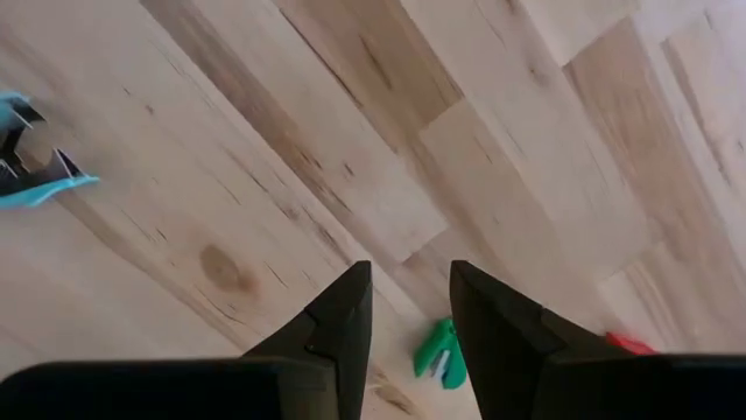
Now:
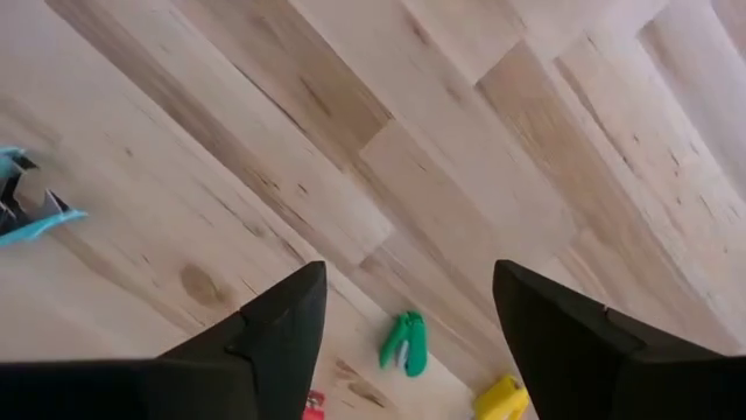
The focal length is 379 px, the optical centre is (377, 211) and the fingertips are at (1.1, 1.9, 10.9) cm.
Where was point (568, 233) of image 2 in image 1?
[639, 245]
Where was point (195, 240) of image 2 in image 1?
[219, 219]
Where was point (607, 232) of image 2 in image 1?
[684, 248]
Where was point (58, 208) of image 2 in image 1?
[67, 171]
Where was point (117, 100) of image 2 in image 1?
[139, 46]
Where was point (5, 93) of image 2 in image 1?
[6, 24]
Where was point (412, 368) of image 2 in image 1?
[449, 380]
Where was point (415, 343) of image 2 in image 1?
[457, 354]
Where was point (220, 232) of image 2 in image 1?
[249, 212]
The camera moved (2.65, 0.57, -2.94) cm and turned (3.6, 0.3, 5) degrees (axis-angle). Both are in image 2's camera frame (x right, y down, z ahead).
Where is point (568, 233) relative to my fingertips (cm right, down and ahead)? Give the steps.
In image 1: (639, 245)
Lens distortion: small
Corrected for the turn = (639, 245) rotated by (-3.6, -0.3, -5) degrees = (641, 246)
Parallax in x = 641 - 568 = 73 px
Pixels from centre = 641 - 377 = 264 px
Depth = (focal length · move right - pixels from centre · move ahead) / parallax = (379 · 2.65 - 264 · (-2.94)) / 73 = (1004.35 - (-776.16)) / 73 = 1780.51 / 73 = 24.4 cm
Right of the camera = (x - centre x) · depth / focal length = (568 - 377) · 24.4 / 379 = 12.3 cm
Down from the camera = (y - centre y) · depth / focal length = (233 - 211) · 24.4 / 379 = 1.4 cm
Offset = (right, down, depth) - fingertips = (12.3, 1.4, 24.4) - (1.1, 1.9, 10.9) = (11.2, -0.5, 13.5) cm
Is that point where the fingertips would close? no
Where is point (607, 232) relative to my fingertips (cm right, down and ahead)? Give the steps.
In image 1: (684, 248)
Lens distortion: small
Corrected for the turn = (684, 248) rotated by (-3.6, -0.3, -5) degrees = (686, 245)
Parallax in x = 686 - 607 = 79 px
Pixels from centre = 686 - 377 = 309 px
Depth = (focal length · move right - pixels from centre · move ahead) / parallax = (379 · 2.65 - 309 · (-2.94)) / 79 = (1004.35 - (-908.46)) / 79 = 1912.81 / 79 = 24.2 cm
Right of the camera ≈ 14.9 cm
Down from the camera ≈ 1.4 cm
Offset = (right, down, depth) - fingertips = (14.9, 1.4, 24.2) - (1.1, 1.9, 10.9) = (13.8, -0.5, 13.3) cm
Is that point where the fingertips would close? no
